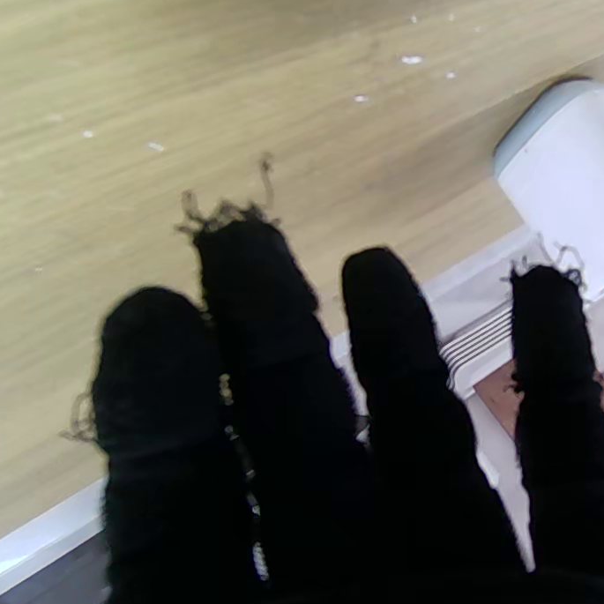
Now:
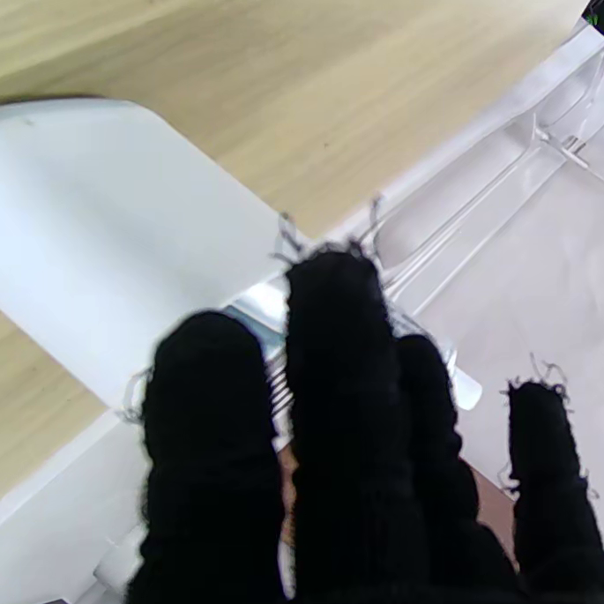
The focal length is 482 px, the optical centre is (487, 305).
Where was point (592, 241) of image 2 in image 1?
out of view
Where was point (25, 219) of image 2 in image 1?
[561, 151]
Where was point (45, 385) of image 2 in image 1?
[417, 260]
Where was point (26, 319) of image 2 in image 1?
[527, 210]
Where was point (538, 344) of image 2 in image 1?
out of view
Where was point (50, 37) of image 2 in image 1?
out of view
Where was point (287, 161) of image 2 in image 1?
hidden
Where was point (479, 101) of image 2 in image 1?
out of view
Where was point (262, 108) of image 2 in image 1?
out of view
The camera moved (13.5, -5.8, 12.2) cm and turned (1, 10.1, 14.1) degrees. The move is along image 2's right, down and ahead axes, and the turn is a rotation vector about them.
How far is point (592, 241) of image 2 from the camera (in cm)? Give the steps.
Same point in image 1: out of view, so can't triangulate
Depth ≈ 75.0 cm
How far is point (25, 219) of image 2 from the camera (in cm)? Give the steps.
Same point in image 1: (561, 151)
Lens distortion: too large to triangulate
Depth ≈ 16.8 cm
